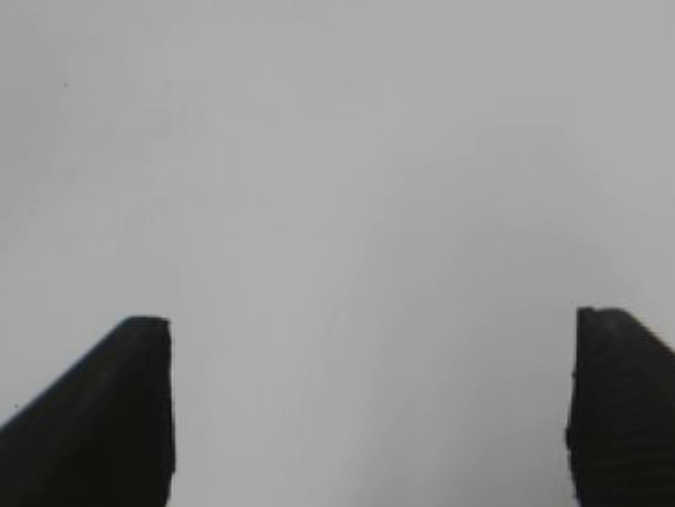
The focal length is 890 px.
Question: Report the depth value at the spot at x=137, y=347.
Answer: approx. 4.2 inches

Question: Report the depth value at the spot at x=298, y=405.
Answer: approx. 14.5 inches

Question: How far away does the spot at x=135, y=279 sit from the point where this was shot?
Answer: approx. 15.9 inches

Question: Can you tell how far the spot at x=582, y=234 is from the camera?
Answer: approx. 15.7 inches

Question: Find the distance between the spot at x=145, y=290 and the camera.
Answer: approx. 15.8 inches

Question: How far into the scene is the spot at x=194, y=163, counting from the camera?
Answer: approx. 17.2 inches

Question: Need depth of the spot at x=420, y=73 from the camera.
Answer: approx. 17.9 inches

Question: The spot at x=420, y=73 is how far from the spot at x=135, y=279?
Answer: approx. 6.9 inches

